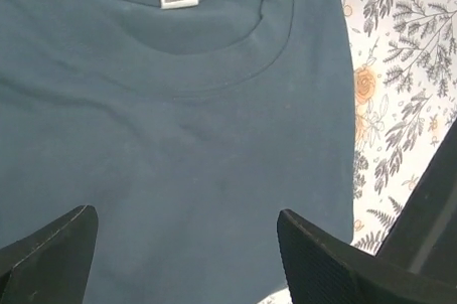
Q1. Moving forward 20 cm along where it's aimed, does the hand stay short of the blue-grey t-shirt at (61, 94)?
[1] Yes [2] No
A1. [2]

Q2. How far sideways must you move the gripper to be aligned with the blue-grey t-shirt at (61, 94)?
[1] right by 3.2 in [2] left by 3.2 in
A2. [2]

